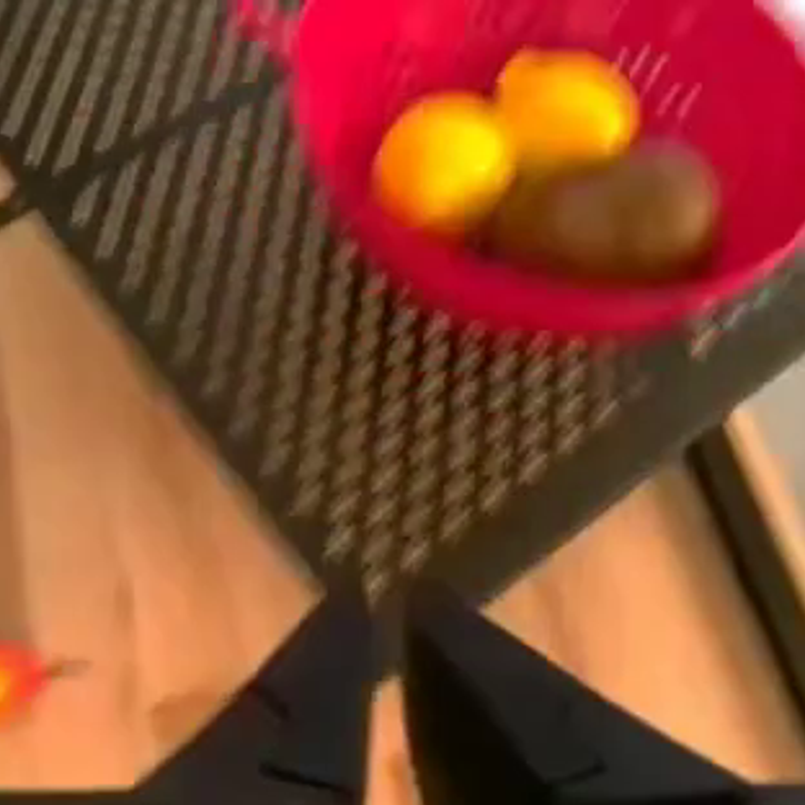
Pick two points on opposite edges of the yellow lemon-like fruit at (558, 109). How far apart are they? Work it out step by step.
Real span ≈ 4.4 cm
Endpoints: (499, 109), (638, 109)
Apparent span = 638 - 499 = 139 px
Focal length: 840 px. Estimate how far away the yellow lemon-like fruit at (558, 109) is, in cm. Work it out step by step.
Depth = focal length × real span / apparent span = 840 × 4.4 / 139 = 26.6 cm
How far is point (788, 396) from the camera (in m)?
1.421
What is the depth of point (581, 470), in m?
0.260
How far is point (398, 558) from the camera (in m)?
0.245
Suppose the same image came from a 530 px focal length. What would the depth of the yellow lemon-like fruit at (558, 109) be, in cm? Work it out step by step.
Depth = focal length × real span / apparent span = 530 × 4.4 / 139 = 16.8 cm
